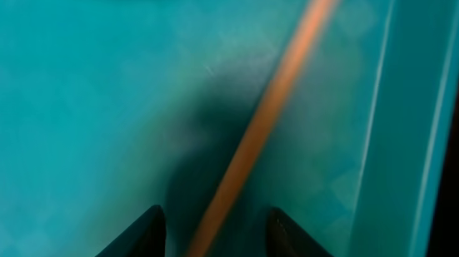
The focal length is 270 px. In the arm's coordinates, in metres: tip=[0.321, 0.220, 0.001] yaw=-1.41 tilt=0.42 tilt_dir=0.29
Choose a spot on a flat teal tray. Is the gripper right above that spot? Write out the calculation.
Flat teal tray: at (50, 98)
Going straight down, the gripper lands at: (214, 215)
Error right in the image ~ -0.065 m
Error up in the image ~ 0.044 m
Image right, in the arm's axes = (cos(yaw), sin(yaw)) = (cos(-1.41), sin(-1.41)) = (0.160, -0.987)
Image up, in the arm's axes = (-sin(yaw), cos(yaw)) = (0.987, 0.160)
Move = error right * image right + error up * image up = -0.065 * (0.160, -0.987) + 0.044 * (0.987, 0.160) = (0.033, 0.071) m
New position = tip + move = (0.321, 0.220) + (0.033, 0.071) = (0.354, 0.291) m
Length of the move = sqrt(0.033**2 + 0.071**2) = 0.078 m
Lined up (within 0.02 m)? 0.078 >= 0.02, so no
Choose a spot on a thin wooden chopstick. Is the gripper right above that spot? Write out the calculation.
Thin wooden chopstick: at (266, 116)
Going straight down, the gripper lands at: (214, 215)
Error right in the image ~ 0.018 m
Error up in the image ~ 0.038 m
Image right, in the arm's axes = (cos(yaw), sin(yaw)) = (cos(-1.41), sin(-1.41)) = (0.160, -0.987)
Image up, in the arm's axes = (-sin(yaw), cos(yaw)) = (0.987, 0.160)
Move = error right * image right + error up * image up = 0.018 * (0.160, -0.987) + 0.038 * (0.987, 0.160) = (0.040, -0.012) m
New position = tip + move = (0.321, 0.220) + (0.040, -0.012) = (0.361, 0.208) m
Length of the move = sqrt(0.040**2 + (-0.012)**2) = 0.042 m
Lined up (within 0.02 m)? 0.042 >= 0.02, so no
